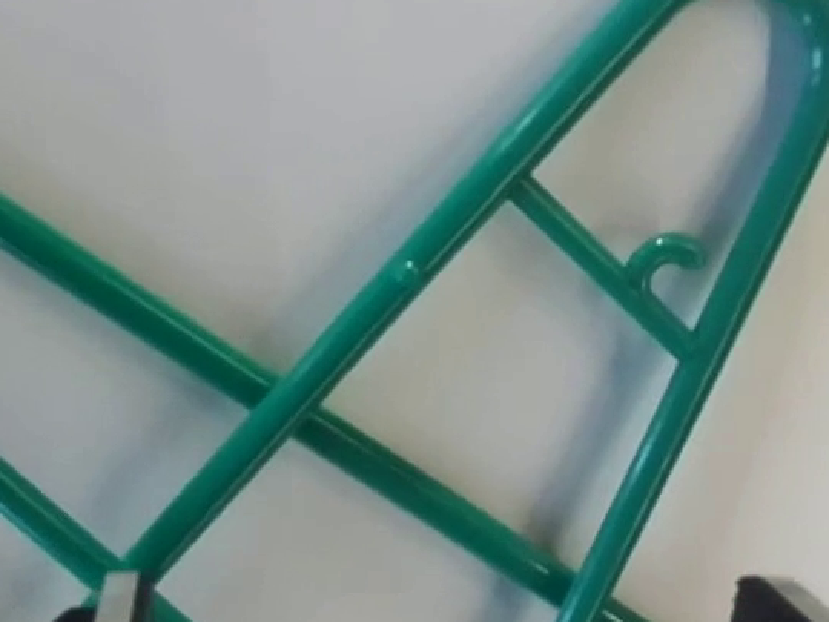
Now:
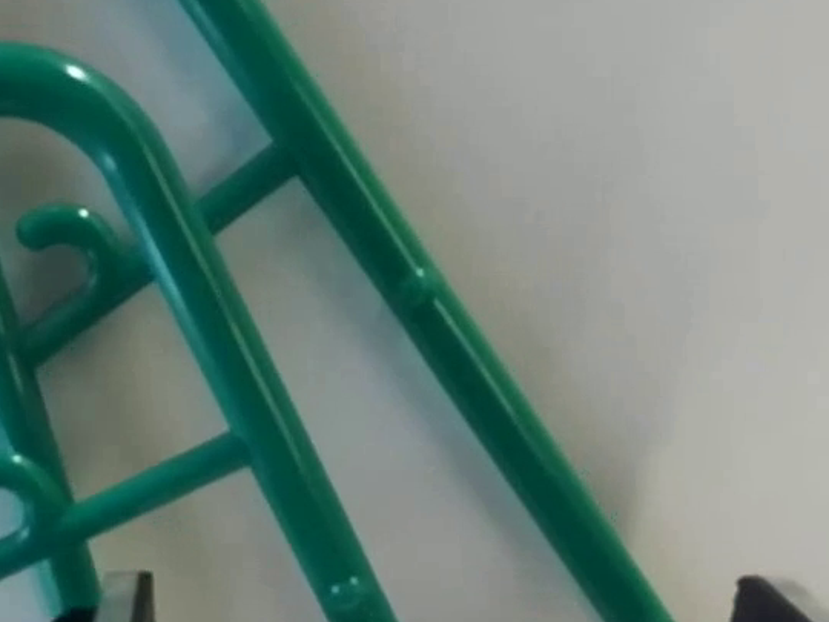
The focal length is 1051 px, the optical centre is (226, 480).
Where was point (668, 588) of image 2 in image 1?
[122, 253]
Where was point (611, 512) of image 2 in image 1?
[45, 207]
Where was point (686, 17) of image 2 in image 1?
out of view
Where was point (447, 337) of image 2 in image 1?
out of view
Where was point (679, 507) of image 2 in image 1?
[95, 184]
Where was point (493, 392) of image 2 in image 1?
out of view
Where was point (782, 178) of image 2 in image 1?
out of view
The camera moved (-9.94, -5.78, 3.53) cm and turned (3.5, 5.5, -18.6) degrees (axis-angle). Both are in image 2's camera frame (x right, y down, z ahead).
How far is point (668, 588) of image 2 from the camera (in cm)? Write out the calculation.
Same point in image 1: (122, 253)
Lens distortion: small
Corrected for the turn = (122, 253) rotated by (-3.5, -5.5, 18.6) degrees = (90, 279)
Disparity in x = 90 - 668 = -578 px
Pixels from centre = 90 - 226 = -136 px
Depth = (focal length × move right - pixels from centre × move ahead) / disparity = (1051 × (-9.94) - (-136) × 3.53) / (-578) = (-10446.94 - (-480.08)) / (-578) = -9966.86 / (-578) = 17.2 cm
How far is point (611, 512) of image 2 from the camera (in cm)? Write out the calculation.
Same point in image 1: (45, 207)
Lens distortion: small
Corrected for the turn = (45, 207) rotated by (-3.5, -5.5, 18.6) degrees = (32, 210)
Disparity in x = 32 - 611 = -579 px
Pixels from centre = 32 - 226 = -194 px
Depth = (focal length × move right - pixels from centre × move ahead) / disparity = (1051 × (-9.94) - (-194) × 3.53) / (-579) = (-10446.94 - (-684.82)) / (-579) = -9762.12 / (-579) = 16.9 cm
